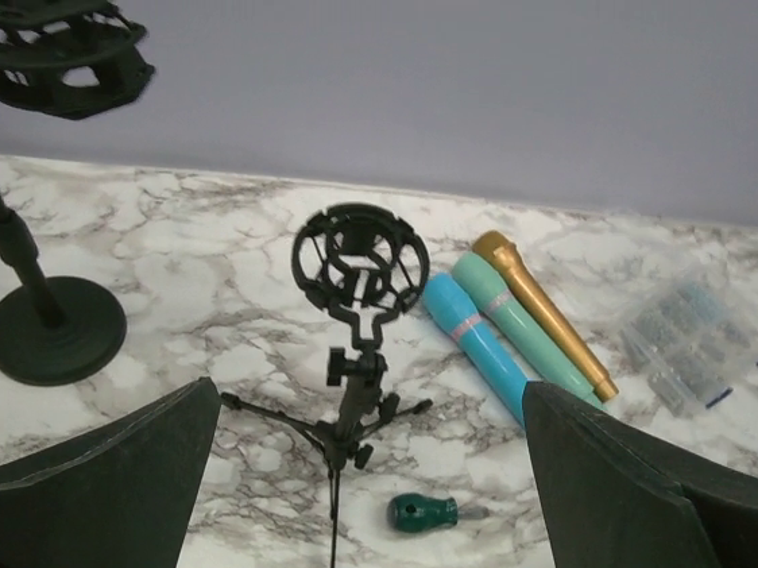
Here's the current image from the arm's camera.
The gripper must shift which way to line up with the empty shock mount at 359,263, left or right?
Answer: Left.
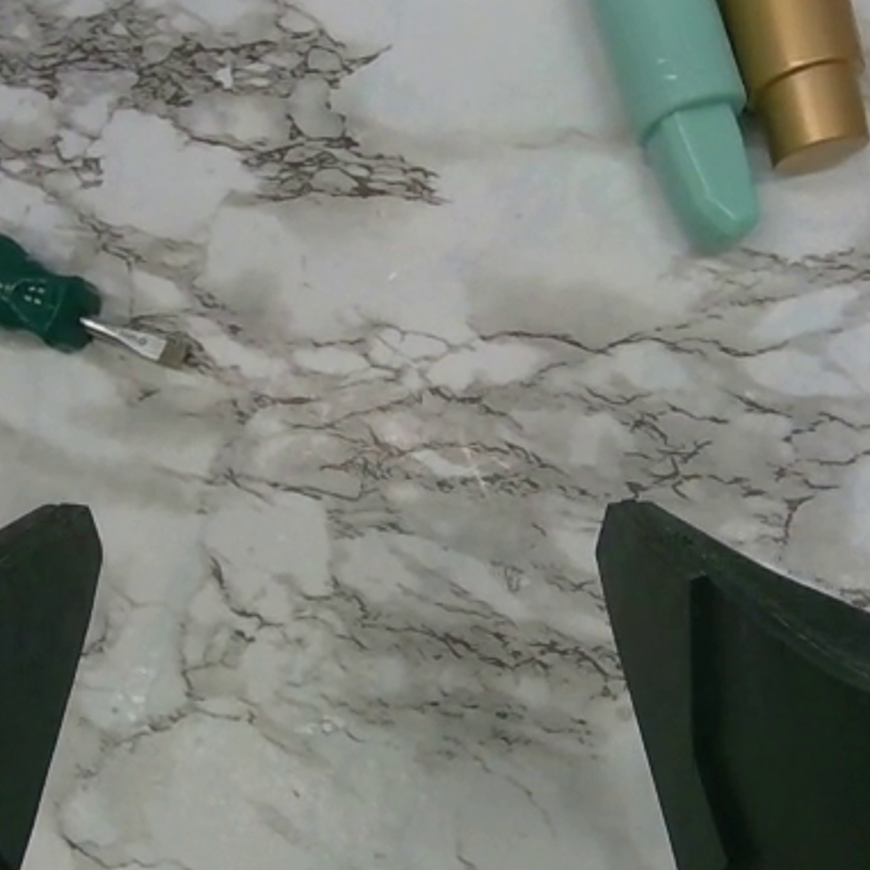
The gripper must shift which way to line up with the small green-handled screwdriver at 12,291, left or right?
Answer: Left.
